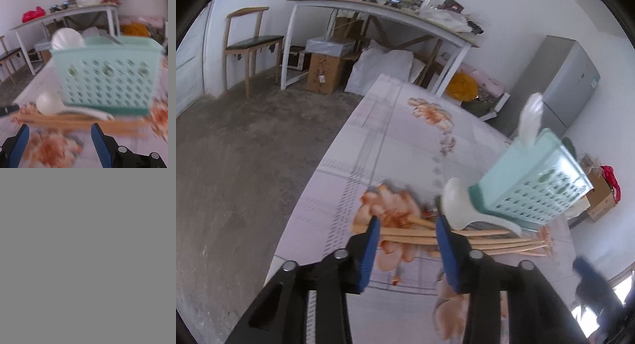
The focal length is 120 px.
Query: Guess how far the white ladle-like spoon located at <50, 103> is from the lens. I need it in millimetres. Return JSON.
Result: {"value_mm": 281}
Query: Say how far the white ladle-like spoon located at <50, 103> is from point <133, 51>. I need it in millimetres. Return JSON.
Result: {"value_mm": 218}
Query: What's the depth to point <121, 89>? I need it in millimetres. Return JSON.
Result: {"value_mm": 213}
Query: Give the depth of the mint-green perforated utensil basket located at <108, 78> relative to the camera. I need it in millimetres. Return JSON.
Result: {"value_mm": 205}
